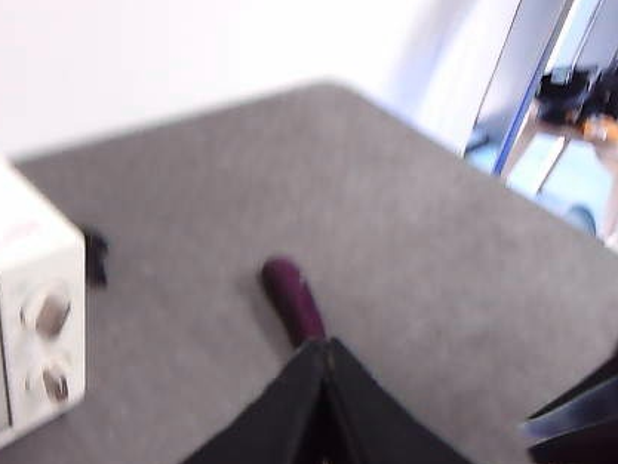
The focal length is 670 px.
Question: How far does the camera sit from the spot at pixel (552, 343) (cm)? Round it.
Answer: Approximately 78 centimeters

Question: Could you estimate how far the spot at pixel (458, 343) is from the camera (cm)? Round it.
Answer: Approximately 75 centimeters

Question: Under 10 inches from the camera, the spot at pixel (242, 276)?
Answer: No

